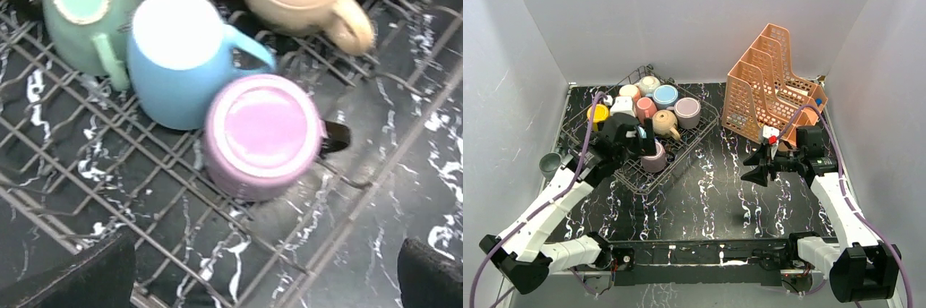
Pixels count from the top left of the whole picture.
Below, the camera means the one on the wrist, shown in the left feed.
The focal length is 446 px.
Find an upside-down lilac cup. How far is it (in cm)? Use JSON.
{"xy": [262, 134], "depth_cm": 31.1}
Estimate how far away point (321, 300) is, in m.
0.399
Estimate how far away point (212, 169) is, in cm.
34.2
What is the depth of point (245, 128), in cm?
31.0
